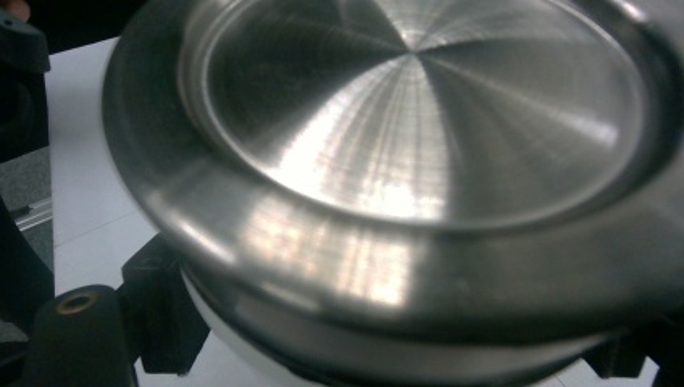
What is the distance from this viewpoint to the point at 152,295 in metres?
0.067

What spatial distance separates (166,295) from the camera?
0.222ft

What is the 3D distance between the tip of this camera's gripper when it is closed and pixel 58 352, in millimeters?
81

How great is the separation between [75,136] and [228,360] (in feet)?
0.778

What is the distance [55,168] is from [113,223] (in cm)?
8.9

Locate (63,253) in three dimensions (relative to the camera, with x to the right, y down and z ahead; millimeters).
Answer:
(-169, 37, 212)

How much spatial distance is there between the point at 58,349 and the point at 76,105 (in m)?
0.331

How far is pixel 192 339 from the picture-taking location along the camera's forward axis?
0.074 meters

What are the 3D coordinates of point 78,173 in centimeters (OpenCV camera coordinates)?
(-19.6, -1.5, 25.9)

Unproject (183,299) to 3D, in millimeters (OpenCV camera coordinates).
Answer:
(-32, 22, 71)

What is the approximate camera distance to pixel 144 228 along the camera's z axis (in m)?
0.222

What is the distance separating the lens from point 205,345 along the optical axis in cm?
17.4

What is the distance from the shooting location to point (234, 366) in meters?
0.167

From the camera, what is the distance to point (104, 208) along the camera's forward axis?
0.768 ft

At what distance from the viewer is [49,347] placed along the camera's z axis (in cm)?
5.4

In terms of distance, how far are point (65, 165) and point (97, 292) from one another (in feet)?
0.864

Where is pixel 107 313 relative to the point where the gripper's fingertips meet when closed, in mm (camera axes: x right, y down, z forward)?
(-49, 14, -52)

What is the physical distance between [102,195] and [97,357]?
230 mm

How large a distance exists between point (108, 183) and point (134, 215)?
0.044m

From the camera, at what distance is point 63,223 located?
0.229m
